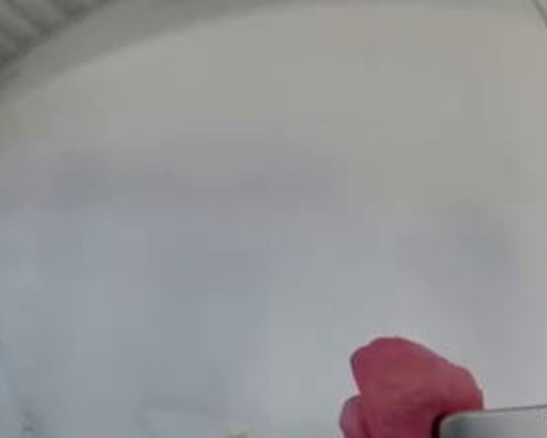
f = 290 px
(1) Let me know the depth of the surface at [30, 131]. Give it in inches. Round it.
Solution: 48 inches.
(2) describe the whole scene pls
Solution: Most of the view is a smooth, pale grey-white surface, out of focus, with a curved edge toward the top left and a ridged grey area in that corner. Near the bottom right there's a lumpy pinkish-red object, next to a silvery piece with a dark edge that is cut off by the frame.
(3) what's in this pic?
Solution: A blurry, mostly plain pale grey surface with a pinkish-red object and the edge of something metallic at the bottom right.
(4) In this image, is the surface at [340, 388] over 40 inches away from the camera?
Solution: No.
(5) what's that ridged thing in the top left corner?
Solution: It's a grey area with parallel ridges or stripes, but I can't tell exactly what it is.
(6) Which is nearer to us in this shot, the point at [401, 405] or the surface at [182, 284]?
Solution: The point at [401, 405].
(7) Which is at less depth: the surface at [16, 350] or the surface at [86, 411]?
Solution: The surface at [86, 411].
